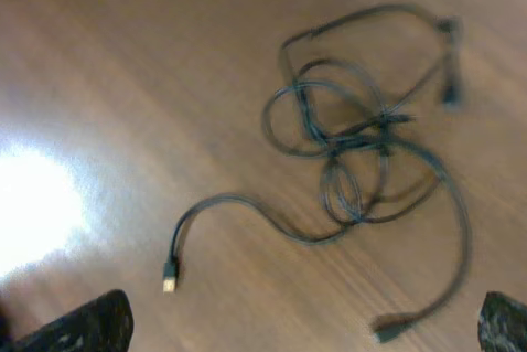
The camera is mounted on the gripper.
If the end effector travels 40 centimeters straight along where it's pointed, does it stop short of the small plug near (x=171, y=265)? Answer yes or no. no
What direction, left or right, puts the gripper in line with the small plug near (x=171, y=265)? left
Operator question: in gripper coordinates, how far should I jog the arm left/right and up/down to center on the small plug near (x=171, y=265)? 15.5 centimeters to the left; 18.6 centimeters down
